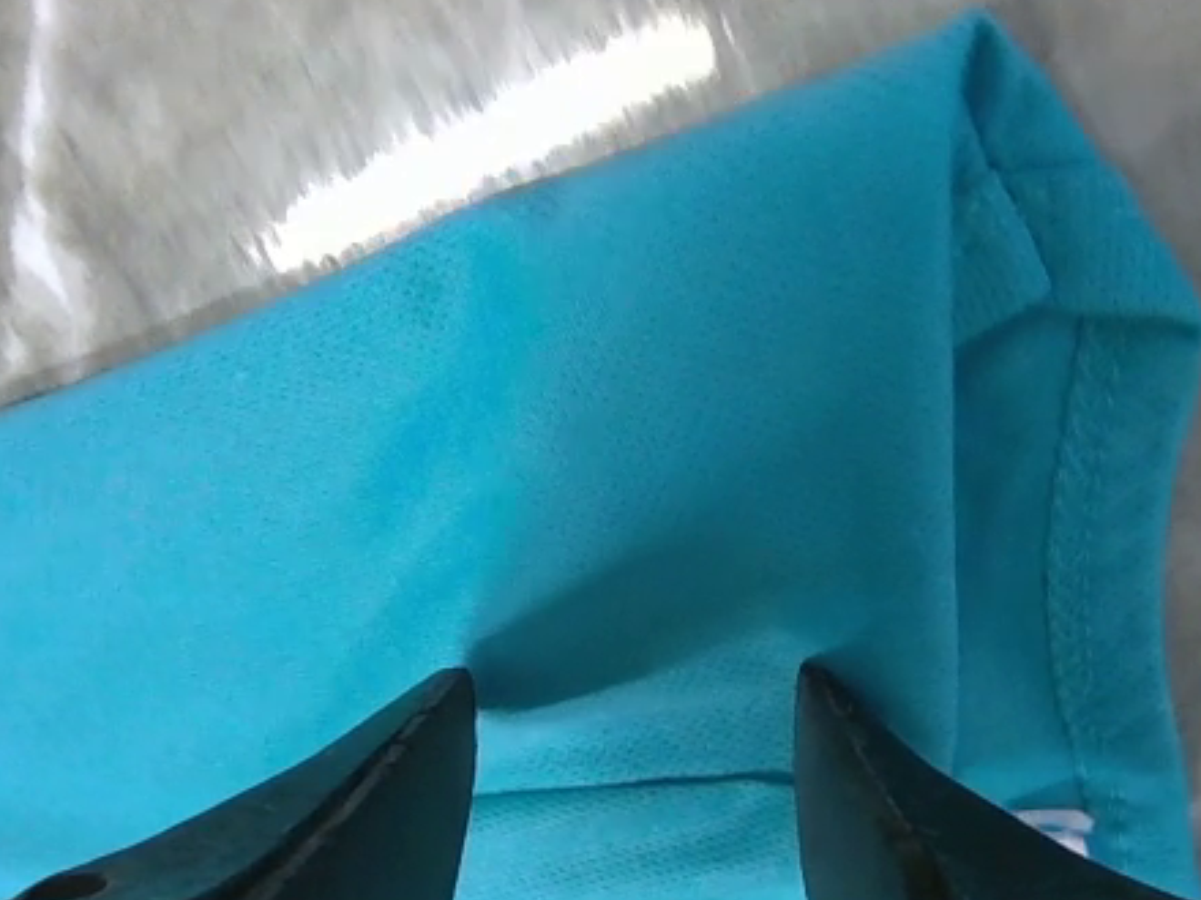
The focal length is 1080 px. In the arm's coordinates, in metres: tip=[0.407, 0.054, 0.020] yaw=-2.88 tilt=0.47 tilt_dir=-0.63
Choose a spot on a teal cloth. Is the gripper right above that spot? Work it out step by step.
Teal cloth: at (825, 377)
Spot straight below the gripper: (630, 697)
Error right in the image ≈ 0.023 m
Error up in the image ≈ 0.048 m
Image right, in the arm's axes = (cos(yaw), sin(yaw)) = (cos(-2.88), sin(-2.88)) = (-0.966, -0.259)
Image up, in the arm's axes = (-sin(yaw), cos(yaw)) = (0.259, -0.966)
Move = error right * image right + error up * image up = 0.023 * (-0.966, -0.259) + 0.048 * (0.259, -0.966) = (-0.010, -0.052) m
New position = tip + move = (0.407, 0.054) + (-0.010, -0.052) = (0.397, 0.002) m
Length of the move = sqrt((-0.010)^2 + (-0.052)^2) = 0.053 m
Lined up (within 0.02 m)? 0.053 >= 0.02, so no
